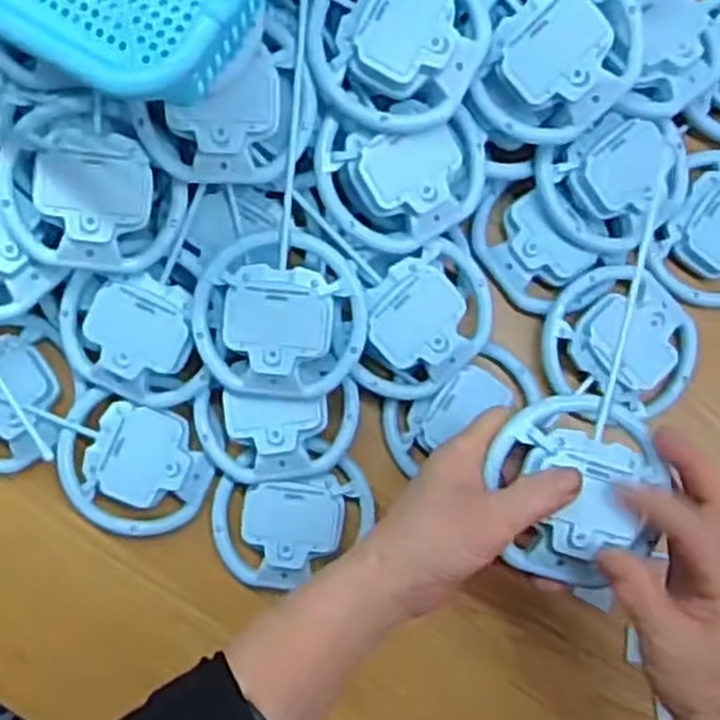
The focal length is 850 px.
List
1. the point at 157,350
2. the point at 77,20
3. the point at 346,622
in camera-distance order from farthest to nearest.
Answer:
1. the point at 157,350
2. the point at 77,20
3. the point at 346,622

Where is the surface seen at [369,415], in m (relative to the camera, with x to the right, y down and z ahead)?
(0.006, 0.038, 0.573)

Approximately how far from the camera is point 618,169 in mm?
534

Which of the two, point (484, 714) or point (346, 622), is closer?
point (346, 622)

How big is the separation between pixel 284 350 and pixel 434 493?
135 mm

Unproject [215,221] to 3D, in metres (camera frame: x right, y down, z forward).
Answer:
(-0.090, -0.087, 0.539)

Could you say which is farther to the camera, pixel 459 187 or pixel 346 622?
pixel 459 187

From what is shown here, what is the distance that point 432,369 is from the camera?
540 millimetres

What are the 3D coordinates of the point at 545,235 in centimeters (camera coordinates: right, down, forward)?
(12.2, -8.1, 55.1)

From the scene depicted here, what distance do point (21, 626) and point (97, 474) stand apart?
119mm

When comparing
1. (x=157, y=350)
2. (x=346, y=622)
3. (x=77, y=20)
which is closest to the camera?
(x=346, y=622)

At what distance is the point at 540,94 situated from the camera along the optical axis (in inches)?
19.47

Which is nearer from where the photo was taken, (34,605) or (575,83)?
(575,83)

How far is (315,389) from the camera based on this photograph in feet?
1.742

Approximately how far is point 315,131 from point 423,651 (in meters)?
0.345

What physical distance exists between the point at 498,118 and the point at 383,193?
0.087 m

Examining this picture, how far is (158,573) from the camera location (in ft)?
1.869

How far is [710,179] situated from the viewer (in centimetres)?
56.9

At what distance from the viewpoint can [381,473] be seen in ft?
1.859

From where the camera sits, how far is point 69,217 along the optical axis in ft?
1.621

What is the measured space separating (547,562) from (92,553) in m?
0.307

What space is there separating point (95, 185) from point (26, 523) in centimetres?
23.4

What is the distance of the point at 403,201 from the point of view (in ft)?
1.648
